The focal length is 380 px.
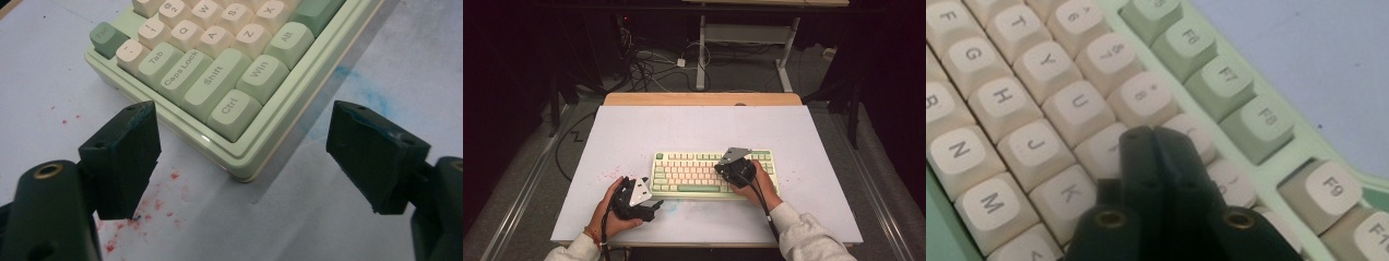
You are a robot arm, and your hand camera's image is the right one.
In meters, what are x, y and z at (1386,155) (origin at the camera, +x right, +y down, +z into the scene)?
(0.103, 0.011, 0.183)

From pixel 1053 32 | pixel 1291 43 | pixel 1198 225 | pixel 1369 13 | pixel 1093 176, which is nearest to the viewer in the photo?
pixel 1198 225

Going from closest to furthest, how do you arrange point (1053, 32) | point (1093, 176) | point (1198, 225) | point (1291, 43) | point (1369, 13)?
point (1198, 225) → point (1093, 176) → point (1053, 32) → point (1291, 43) → point (1369, 13)

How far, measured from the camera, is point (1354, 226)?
11.4 centimetres

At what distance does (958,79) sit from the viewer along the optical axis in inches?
4.56

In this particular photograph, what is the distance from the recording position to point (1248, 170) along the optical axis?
0.407 feet

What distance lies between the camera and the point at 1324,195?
117 mm

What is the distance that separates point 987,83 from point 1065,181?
0.04m

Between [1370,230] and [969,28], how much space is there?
13.9cm

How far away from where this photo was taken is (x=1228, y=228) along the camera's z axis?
0.232 ft

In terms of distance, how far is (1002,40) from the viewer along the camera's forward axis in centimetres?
12.6

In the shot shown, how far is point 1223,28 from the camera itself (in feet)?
0.65

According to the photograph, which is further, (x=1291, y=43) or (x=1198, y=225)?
(x=1291, y=43)

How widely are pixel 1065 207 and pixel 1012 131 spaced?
0.03 m

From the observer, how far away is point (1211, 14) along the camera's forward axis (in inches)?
7.95

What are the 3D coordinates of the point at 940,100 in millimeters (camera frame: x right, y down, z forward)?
(-65, -9, 109)

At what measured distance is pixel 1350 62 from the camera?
0.21 metres

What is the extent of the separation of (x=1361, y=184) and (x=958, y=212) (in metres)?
0.13

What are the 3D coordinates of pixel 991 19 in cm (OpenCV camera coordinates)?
(-5.8, -3.8, 12.9)

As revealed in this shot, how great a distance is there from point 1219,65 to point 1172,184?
6.3 cm

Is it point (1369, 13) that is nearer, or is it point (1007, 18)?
point (1007, 18)

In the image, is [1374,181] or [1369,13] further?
[1369,13]
